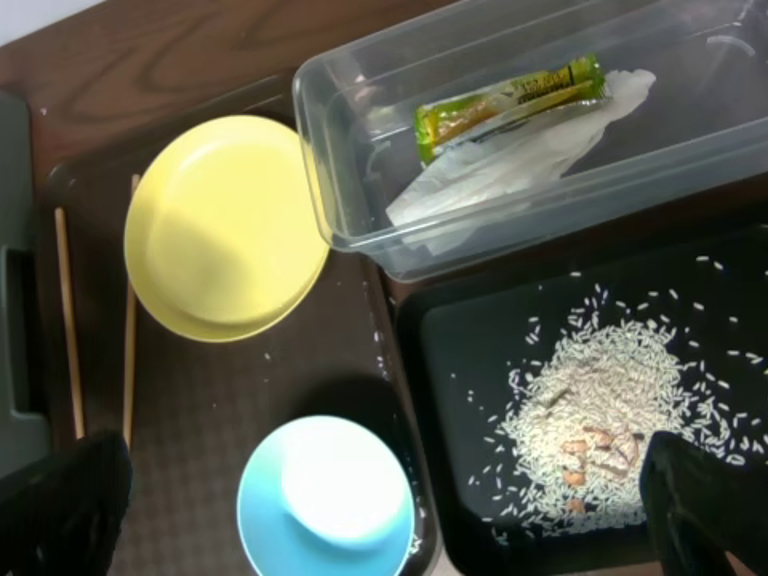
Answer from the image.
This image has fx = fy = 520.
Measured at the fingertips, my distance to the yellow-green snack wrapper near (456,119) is thirty-two centimetres.
